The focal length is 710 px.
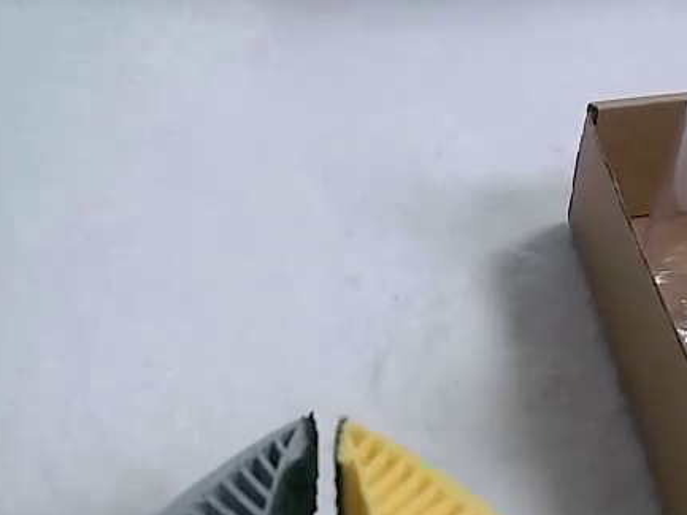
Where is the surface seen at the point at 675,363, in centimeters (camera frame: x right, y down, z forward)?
(9.2, 3.0, 19.5)

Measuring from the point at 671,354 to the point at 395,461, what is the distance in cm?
11.2

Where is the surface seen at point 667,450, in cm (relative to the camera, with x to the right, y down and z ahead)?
(9.6, 5.7, 20.7)

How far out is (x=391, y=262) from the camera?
0.296 meters

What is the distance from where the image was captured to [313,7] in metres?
0.446

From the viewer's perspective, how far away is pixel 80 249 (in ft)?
1.058

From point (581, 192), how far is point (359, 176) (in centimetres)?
10.5

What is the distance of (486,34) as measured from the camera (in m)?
0.404

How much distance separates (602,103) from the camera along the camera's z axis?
0.254 m

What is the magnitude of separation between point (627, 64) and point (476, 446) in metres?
0.232

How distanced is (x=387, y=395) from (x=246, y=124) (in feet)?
0.589

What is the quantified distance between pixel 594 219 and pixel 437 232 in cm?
6.9

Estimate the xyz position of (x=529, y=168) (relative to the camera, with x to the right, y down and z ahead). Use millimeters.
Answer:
(84, -40, 325)

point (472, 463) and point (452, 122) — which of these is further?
point (452, 122)

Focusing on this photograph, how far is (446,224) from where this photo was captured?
0.307 metres

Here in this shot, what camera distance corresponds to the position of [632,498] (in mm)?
217

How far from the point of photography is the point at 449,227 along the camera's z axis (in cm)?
30.6

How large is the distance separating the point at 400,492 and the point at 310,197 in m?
0.226

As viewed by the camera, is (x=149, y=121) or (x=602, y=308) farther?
(x=149, y=121)

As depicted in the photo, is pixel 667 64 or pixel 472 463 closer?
pixel 472 463

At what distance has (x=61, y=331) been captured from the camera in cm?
29.1
